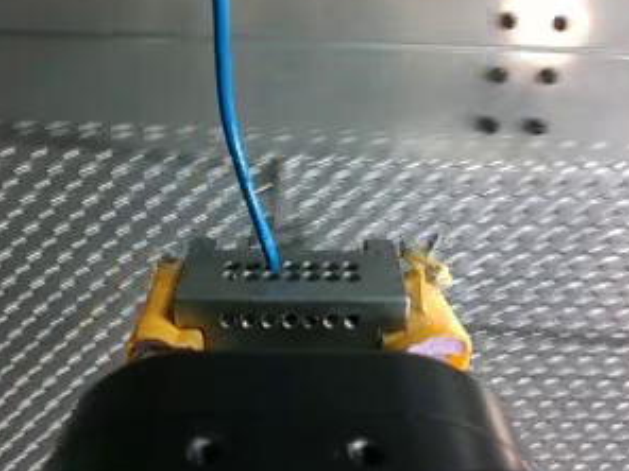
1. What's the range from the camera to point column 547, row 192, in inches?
17.4 in
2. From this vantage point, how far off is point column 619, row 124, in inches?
16.8 in
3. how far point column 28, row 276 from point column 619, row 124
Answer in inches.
16.4 in
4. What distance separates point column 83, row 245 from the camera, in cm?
44.7 cm
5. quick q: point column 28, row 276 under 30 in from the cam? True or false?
True
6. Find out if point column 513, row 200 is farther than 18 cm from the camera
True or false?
True
